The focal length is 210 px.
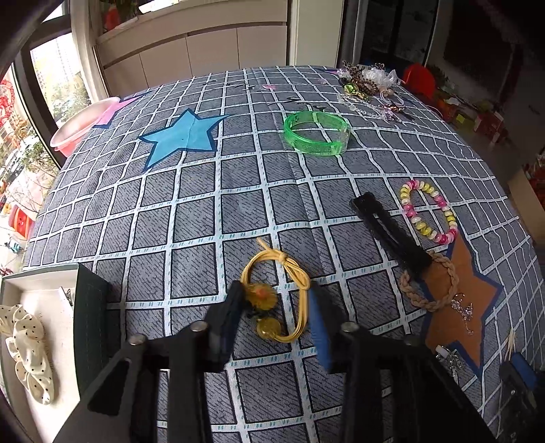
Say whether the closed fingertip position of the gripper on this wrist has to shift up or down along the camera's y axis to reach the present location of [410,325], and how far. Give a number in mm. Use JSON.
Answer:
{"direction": "down", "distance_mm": 29}

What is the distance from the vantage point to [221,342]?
7.1 cm

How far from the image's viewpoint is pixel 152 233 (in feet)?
0.485

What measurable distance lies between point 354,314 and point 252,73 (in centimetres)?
45.8

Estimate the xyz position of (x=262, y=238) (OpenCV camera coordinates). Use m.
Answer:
(-0.009, 0.003, 0.147)

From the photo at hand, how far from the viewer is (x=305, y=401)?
9.2 cm

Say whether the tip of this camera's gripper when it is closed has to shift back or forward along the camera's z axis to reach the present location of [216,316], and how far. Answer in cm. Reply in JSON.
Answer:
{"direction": "back", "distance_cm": 4.5}

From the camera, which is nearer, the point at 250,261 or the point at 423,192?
the point at 250,261

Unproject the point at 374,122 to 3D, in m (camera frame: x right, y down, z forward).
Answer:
(0.139, -0.154, 0.241)

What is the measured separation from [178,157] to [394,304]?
23.5 cm

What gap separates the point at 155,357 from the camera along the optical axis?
62mm

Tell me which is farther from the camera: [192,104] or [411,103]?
[411,103]

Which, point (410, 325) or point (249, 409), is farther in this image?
point (410, 325)

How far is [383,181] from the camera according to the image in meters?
0.180

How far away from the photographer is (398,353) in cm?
6.1

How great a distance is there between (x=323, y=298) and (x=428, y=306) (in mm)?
89

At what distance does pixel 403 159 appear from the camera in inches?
7.90

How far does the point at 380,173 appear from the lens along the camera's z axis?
0.604ft

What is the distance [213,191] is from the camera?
169mm

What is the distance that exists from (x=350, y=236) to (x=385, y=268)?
0.035 meters

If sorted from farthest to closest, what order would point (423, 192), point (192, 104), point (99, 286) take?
point (192, 104)
point (423, 192)
point (99, 286)

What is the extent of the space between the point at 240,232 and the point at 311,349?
0.302ft

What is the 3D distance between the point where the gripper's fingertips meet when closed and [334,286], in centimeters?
3.9

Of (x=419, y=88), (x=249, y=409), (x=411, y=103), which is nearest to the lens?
(x=249, y=409)

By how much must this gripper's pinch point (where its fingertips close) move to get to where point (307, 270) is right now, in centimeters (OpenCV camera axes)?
(2.1, -1.0, 0.3)

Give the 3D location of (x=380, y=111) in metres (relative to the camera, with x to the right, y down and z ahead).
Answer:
(0.168, -0.194, 0.263)

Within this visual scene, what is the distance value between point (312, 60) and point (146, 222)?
4.187 feet
